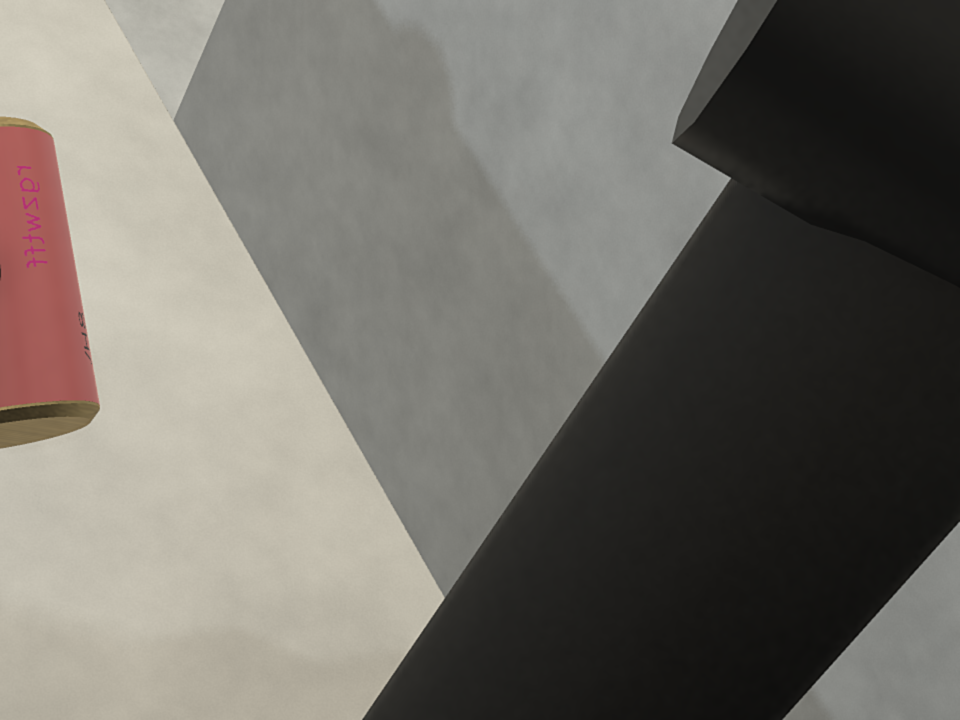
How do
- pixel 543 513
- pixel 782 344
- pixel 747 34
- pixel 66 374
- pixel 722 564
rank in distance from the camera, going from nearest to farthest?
pixel 747 34 < pixel 782 344 < pixel 722 564 < pixel 543 513 < pixel 66 374

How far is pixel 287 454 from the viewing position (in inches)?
42.66

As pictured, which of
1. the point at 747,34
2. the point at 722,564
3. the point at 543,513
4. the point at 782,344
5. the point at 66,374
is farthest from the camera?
the point at 66,374

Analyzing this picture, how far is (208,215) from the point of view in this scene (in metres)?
1.157

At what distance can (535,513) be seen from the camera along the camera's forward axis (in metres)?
0.525

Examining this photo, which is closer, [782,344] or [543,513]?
[782,344]

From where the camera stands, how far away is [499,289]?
159.0 cm

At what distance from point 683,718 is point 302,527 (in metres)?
0.557

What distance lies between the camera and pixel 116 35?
1.210 meters

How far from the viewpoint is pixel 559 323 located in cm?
154.4

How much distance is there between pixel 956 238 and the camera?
0.412 metres

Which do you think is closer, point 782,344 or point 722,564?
point 782,344

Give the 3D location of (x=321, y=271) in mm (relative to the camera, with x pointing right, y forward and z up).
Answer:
(-119, 1766, 67)

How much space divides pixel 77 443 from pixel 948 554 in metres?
0.515

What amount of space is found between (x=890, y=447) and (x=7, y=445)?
488 millimetres

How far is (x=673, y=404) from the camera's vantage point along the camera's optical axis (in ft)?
1.570

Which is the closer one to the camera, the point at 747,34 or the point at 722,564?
the point at 747,34

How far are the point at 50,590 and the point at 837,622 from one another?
1.815 ft

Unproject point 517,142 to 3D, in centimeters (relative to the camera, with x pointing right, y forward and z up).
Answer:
(2.5, 154.6, 14.3)

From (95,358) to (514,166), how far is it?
1.751 ft

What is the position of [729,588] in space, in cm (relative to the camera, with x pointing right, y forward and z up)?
(5.2, 48.8, -4.8)

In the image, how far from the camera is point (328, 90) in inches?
67.49

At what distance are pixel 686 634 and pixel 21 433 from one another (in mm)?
407
